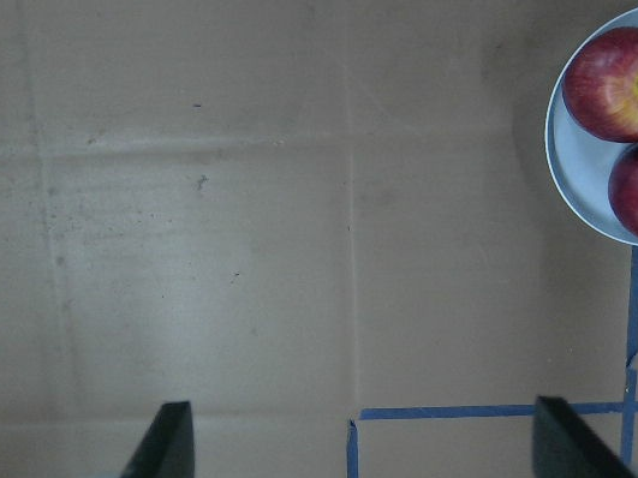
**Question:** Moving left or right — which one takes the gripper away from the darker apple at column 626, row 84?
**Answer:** left

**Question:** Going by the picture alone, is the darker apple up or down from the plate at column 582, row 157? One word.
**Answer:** up

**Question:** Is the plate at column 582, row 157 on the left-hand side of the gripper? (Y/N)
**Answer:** N

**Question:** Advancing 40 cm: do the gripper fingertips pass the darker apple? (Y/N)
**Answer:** Y

